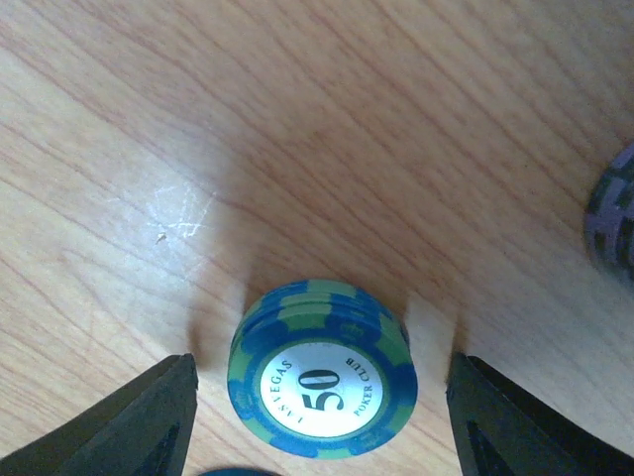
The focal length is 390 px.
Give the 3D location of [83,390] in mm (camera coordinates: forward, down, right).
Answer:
(107, 43, -65)

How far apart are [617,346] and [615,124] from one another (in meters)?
0.053

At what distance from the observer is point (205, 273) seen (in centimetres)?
9.1

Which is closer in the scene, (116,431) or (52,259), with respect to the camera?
(116,431)

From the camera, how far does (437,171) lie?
7.9 cm

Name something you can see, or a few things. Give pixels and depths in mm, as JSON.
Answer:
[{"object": "dark chip", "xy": [616, 218], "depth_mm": 71}]

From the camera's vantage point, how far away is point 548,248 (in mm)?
83

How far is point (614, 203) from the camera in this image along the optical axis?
72mm

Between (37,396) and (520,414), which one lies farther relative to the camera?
(37,396)

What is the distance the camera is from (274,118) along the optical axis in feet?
0.252

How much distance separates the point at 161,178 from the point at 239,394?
4.9 centimetres

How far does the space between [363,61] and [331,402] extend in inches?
2.68

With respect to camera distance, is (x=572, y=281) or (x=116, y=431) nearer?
(x=116, y=431)

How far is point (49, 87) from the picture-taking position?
7.7cm

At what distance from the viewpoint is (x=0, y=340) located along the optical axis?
102mm

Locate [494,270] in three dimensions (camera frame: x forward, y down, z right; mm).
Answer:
(86, 7, 39)

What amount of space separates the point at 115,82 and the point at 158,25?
1.4 centimetres

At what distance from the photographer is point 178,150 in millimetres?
80
